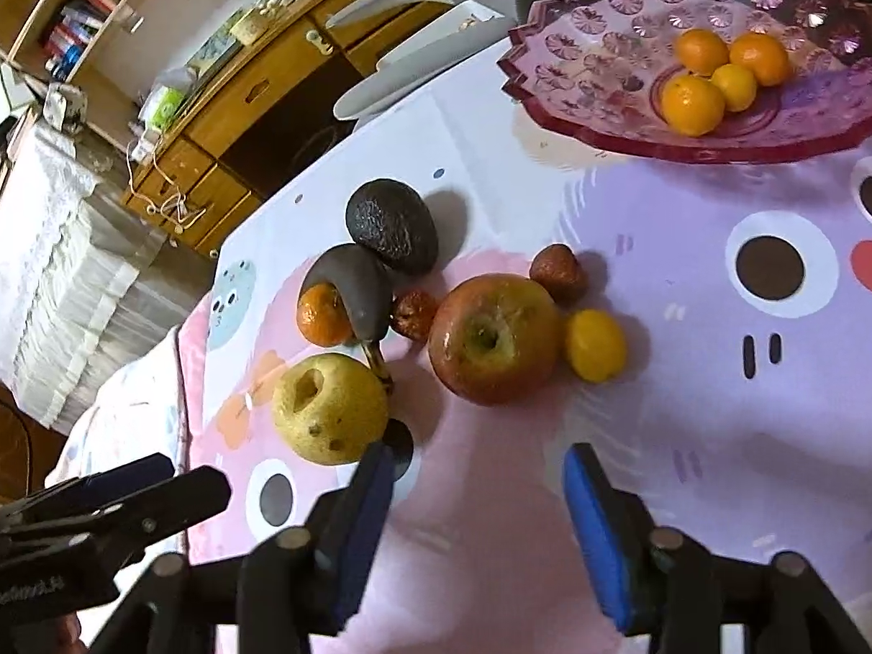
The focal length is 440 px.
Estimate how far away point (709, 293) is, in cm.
20.6
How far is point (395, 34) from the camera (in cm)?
94.7
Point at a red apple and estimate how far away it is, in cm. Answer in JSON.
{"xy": [495, 337], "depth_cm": 20.1}
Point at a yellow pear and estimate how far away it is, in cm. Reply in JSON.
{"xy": [329, 409], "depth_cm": 22.5}
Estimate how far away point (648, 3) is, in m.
0.267
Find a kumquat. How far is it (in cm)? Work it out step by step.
Location: (593, 345)
Edges: (596, 309), (596, 383)
Apparent size = 383 - 309 = 74 px
Physical size ≈ 3.5 cm
Distance = focal length × physical size / apparent size = 440 × 3.5 / 74 = 20.8 cm
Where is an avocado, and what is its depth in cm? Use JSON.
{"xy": [392, 226], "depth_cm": 27.9}
